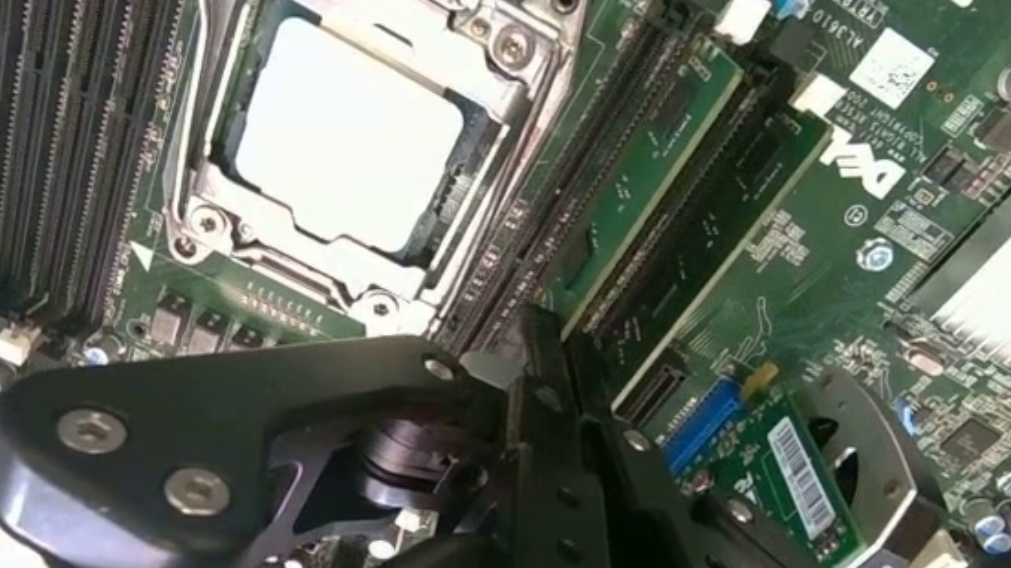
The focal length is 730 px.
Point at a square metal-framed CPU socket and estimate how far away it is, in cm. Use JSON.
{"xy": [385, 98], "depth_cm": 15.4}
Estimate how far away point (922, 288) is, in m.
0.173
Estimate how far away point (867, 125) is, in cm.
15.7
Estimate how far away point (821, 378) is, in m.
0.166
